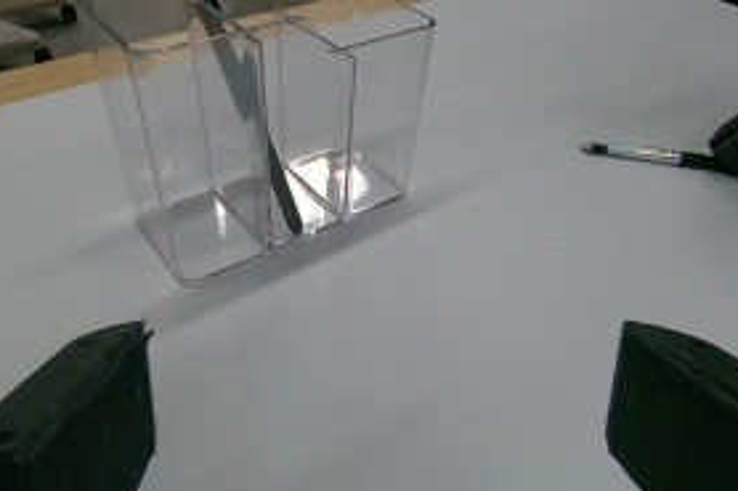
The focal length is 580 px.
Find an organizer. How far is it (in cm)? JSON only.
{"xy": [264, 96], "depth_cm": 20.9}
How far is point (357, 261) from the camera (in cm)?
26.5
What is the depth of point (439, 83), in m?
0.385
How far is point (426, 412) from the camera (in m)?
0.211
